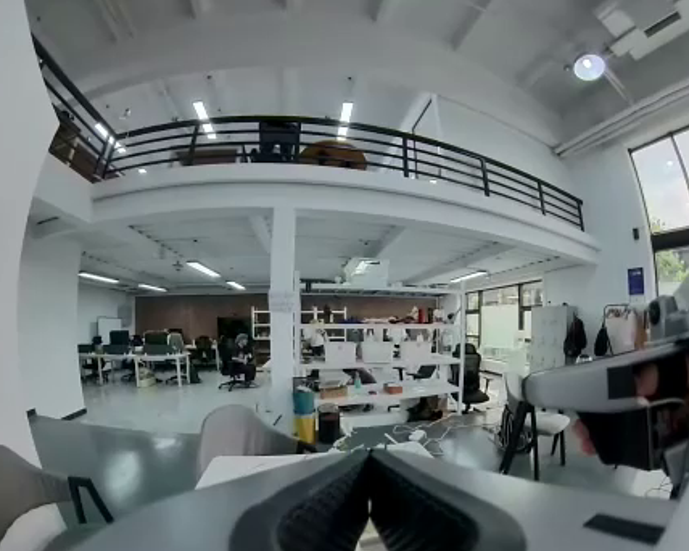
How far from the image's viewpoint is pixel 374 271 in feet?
8.833

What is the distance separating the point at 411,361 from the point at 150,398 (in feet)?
15.469

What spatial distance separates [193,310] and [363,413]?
5.251 m

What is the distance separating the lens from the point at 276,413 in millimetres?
2068

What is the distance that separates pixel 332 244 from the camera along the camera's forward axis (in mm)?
4362

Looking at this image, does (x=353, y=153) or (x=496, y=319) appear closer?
(x=353, y=153)

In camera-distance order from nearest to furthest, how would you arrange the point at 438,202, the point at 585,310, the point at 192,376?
1. the point at 438,202
2. the point at 585,310
3. the point at 192,376

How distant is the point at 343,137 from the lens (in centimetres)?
307.4

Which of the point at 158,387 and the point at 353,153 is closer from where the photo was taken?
the point at 353,153

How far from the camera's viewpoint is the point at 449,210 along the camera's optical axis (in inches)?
111.68

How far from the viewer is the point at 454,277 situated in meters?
5.564

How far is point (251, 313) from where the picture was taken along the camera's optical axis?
19.821 ft

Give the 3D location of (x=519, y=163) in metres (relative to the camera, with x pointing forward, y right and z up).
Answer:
(3.717, 3.058, 2.161)

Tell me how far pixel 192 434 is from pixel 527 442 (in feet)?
11.861

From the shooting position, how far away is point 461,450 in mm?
1708

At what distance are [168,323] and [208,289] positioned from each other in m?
1.489

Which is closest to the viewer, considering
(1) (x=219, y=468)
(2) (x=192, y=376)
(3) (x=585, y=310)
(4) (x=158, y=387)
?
(1) (x=219, y=468)

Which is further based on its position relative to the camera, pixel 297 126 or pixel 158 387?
pixel 158 387

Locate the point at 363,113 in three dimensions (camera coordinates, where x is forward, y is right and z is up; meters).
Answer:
(5.008, 0.356, 3.562)

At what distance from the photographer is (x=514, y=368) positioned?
458.7 centimetres

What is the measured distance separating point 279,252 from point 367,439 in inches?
82.35

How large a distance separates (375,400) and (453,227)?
2264mm

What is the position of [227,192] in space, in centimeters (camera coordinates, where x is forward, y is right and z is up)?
(248.6, -123.0, 91.0)
